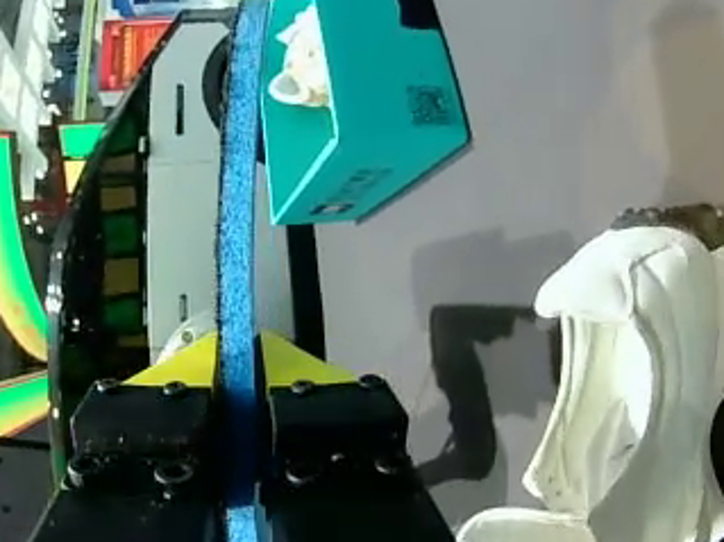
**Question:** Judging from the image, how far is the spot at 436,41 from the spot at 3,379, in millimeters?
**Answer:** 8141 mm

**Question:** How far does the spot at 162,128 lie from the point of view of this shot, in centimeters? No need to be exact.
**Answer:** 250 cm

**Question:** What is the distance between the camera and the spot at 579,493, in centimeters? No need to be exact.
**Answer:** 24 cm

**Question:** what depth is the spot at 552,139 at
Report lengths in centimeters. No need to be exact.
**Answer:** 35 cm

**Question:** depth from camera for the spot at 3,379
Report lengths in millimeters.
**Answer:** 5992 mm

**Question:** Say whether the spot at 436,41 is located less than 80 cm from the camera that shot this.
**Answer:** yes

